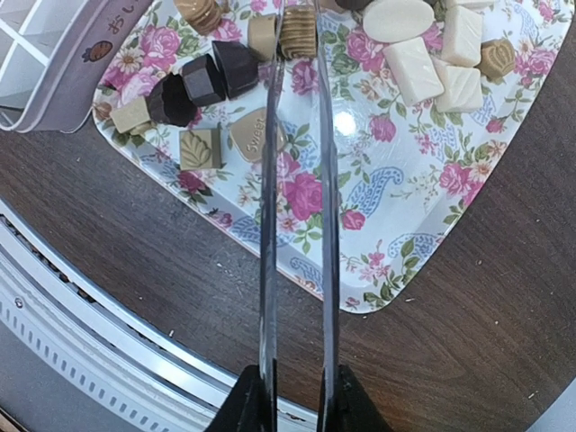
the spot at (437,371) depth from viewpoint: 20 cm
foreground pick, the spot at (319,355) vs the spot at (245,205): the spot at (245,205)
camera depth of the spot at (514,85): 15 cm
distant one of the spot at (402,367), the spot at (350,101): the spot at (402,367)
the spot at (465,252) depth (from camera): 18 cm
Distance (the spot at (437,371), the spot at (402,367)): 3 cm
